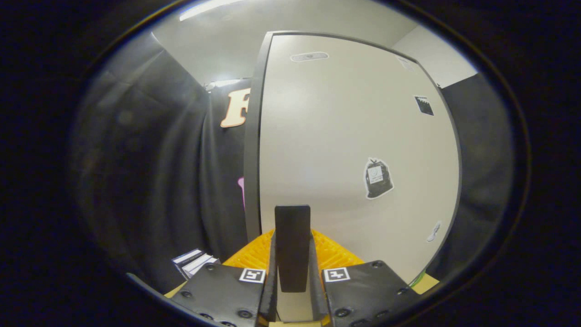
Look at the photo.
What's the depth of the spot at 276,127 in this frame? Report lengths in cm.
It's about 15.7 centimeters away.

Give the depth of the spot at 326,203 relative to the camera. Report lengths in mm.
About 141 millimeters from the camera.

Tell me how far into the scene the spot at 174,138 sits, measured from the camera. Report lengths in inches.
The camera is 22.6 inches from the spot at 174,138.

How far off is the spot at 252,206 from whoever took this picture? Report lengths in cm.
Depth: 14.6 centimeters.

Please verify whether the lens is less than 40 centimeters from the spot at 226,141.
no

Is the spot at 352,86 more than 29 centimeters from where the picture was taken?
no

